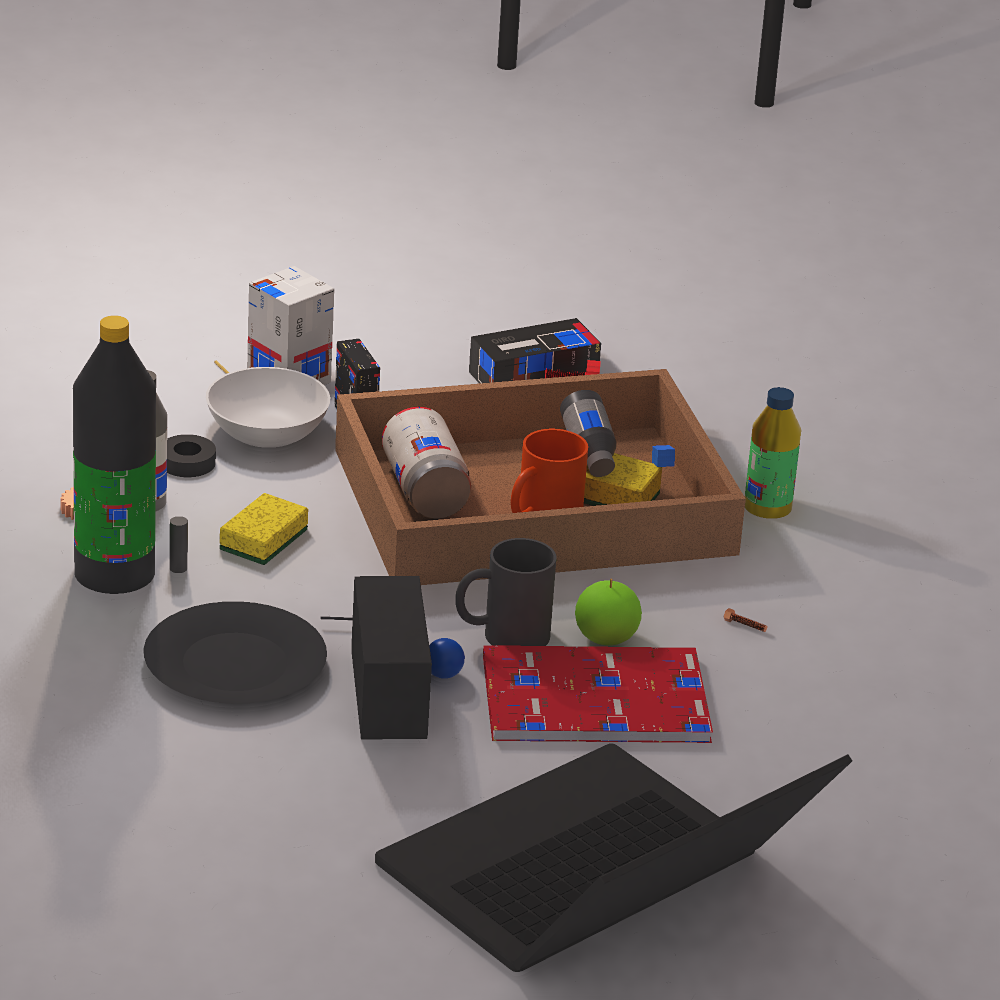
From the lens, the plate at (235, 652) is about 359 cm away.
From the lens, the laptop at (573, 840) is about 332 cm away.
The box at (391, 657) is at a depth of 343 cm.
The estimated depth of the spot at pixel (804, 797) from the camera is 322 cm.
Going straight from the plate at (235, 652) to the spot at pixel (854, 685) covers 66 cm.
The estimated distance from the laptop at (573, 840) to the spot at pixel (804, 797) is 25 cm.
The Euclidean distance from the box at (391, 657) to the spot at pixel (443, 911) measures 32 cm.
